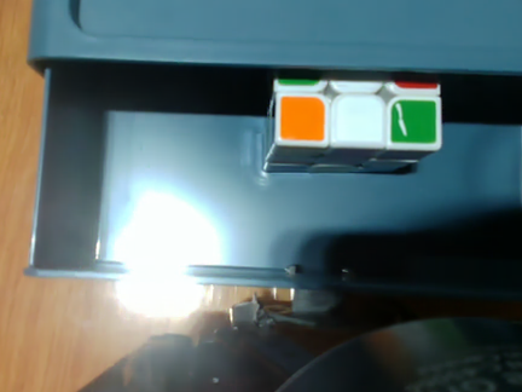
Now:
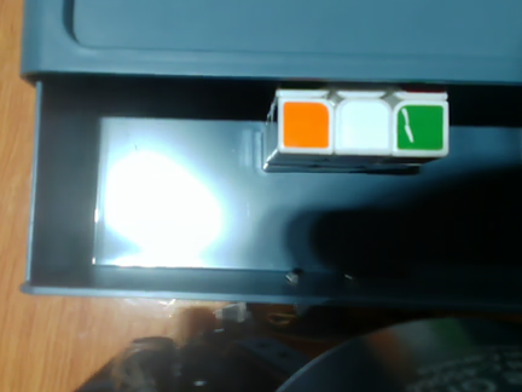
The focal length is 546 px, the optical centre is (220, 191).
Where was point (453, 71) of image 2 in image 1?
[445, 61]
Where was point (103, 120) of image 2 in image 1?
[109, 113]
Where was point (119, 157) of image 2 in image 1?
[125, 153]
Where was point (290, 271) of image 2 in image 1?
[288, 265]
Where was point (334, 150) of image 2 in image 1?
[329, 143]
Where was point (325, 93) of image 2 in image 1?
[321, 88]
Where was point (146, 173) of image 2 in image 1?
[151, 167]
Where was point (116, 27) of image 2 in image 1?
[120, 17]
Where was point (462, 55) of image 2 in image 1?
[453, 44]
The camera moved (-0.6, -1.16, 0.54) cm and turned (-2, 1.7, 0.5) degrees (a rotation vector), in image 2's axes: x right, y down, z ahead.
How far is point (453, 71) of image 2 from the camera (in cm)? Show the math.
In image 1: (445, 61)
Lens distortion: small
With the camera's turn undone = (445, 61) rotated by (2, -1.7, -0.5) degrees = (427, 40)
Disparity in y = 40 - 71 = -31 px
Pixels from centre = 40 - 191 = -151 px
Depth = (focal length * move down - pixels from centre * move ahead) / disparity = (546 * (-1.16) - (-151) * 0.54) / (-31) = (-633.36 - (-81.54)) / (-31) = -551.82 / (-31) = 17.8 cm
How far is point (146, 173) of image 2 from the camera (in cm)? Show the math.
In image 1: (151, 167)
Lens distortion: small
With the camera's turn undone = (151, 167) rotated by (2, -1.7, -0.5) degrees = (134, 148)
Disparity in y = 148 - 173 = -25 px
Pixels from centre = 148 - 191 = -43 px
Depth = (focal length * move down - pixels from centre * move ahead) / disparity = (546 * (-1.16) - (-43) * 0.54) / (-25) = (-633.36 - (-23.22)) / (-25) = -610.14 / (-25) = 24.4 cm
